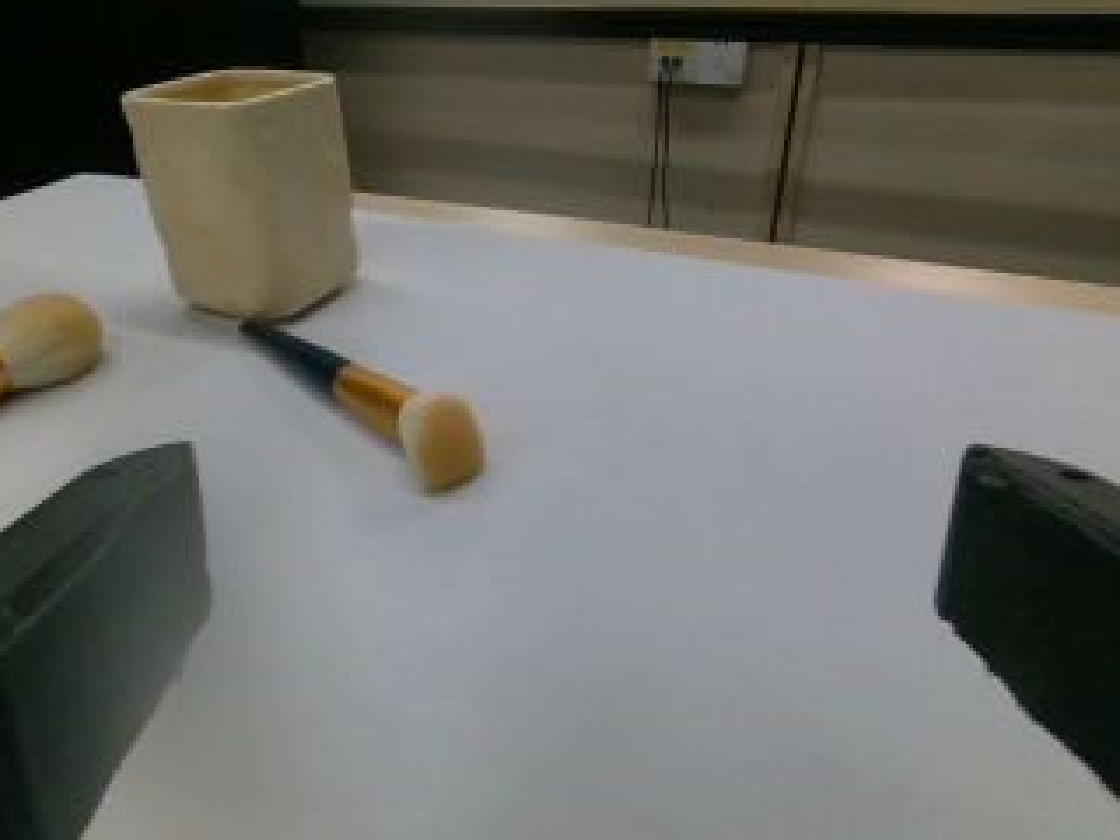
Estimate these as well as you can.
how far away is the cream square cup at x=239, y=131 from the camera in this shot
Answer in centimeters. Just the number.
33.1
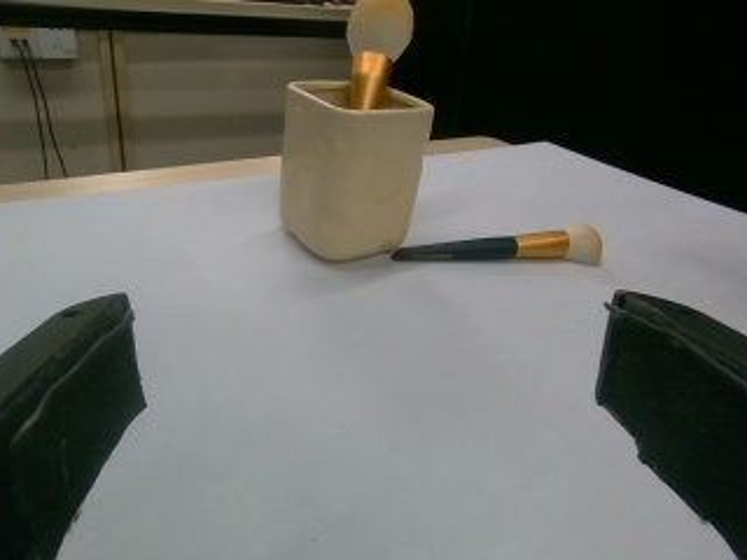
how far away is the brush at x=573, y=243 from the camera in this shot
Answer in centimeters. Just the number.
39.6
